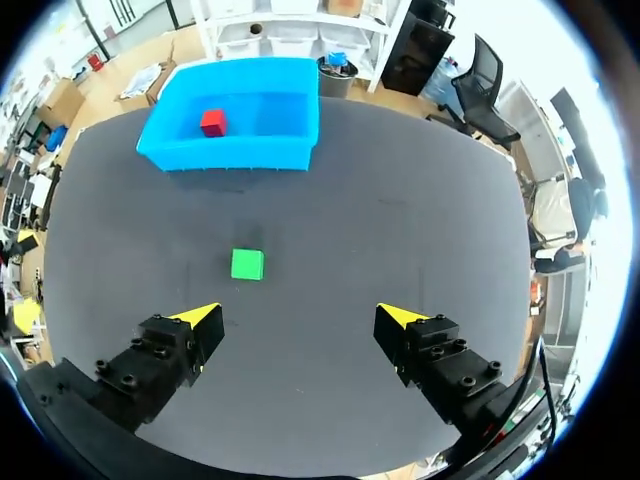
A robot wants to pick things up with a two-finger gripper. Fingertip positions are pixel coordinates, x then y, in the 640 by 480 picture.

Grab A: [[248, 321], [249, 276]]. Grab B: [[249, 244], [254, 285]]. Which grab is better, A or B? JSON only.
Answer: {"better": "B", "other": "finger_hits_object"}

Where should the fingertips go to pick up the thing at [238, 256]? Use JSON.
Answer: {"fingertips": [[228, 263], [273, 266]]}

